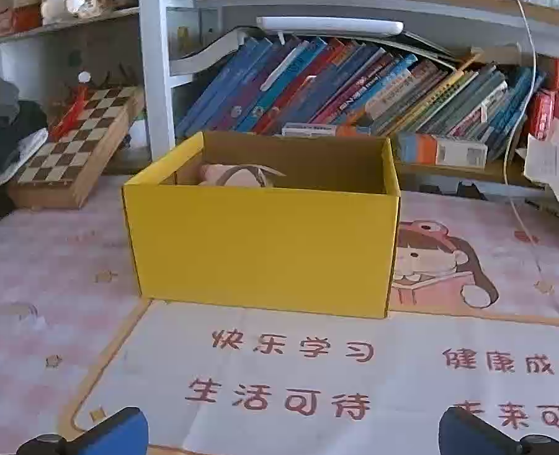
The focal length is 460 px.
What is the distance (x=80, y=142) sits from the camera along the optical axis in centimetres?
71.5

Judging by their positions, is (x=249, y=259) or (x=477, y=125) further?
(x=477, y=125)

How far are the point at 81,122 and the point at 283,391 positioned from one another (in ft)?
2.09

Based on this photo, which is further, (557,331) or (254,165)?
(254,165)

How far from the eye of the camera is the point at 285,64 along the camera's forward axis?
770mm

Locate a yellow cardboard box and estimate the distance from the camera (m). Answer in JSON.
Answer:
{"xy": [267, 248], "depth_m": 0.392}

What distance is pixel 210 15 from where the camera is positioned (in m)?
0.94

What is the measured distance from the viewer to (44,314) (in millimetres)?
419

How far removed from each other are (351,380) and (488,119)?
58.7 cm

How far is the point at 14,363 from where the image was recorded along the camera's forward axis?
0.35 m

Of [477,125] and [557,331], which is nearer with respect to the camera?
[557,331]

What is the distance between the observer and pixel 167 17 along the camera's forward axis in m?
0.73

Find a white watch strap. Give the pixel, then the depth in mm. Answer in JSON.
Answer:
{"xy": [254, 172], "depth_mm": 573}

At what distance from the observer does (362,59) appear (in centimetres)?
74.2

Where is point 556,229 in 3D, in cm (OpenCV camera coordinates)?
(40.6, -1.1, 59.7)

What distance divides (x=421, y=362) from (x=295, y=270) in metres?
0.13

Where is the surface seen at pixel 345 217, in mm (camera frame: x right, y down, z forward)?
(53, -9, 368)

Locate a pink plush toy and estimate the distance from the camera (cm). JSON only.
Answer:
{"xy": [217, 172], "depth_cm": 55.0}

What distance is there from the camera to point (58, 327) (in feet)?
1.30

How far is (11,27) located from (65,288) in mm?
696
